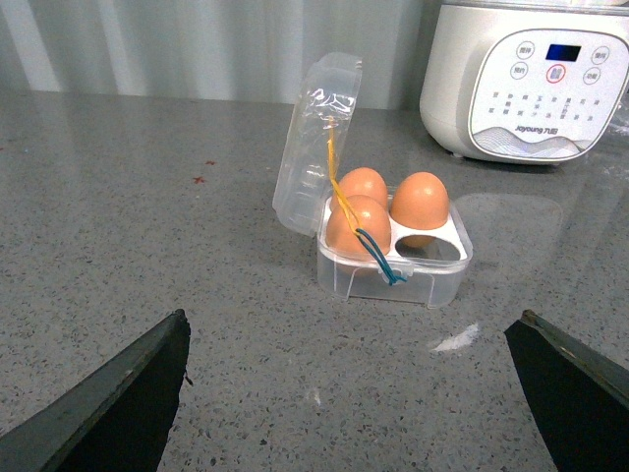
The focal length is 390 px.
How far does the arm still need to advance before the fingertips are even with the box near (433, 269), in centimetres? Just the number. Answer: 12.0
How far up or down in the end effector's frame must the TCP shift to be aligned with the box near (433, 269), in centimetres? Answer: down by 6.4
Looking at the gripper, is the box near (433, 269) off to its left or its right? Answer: right
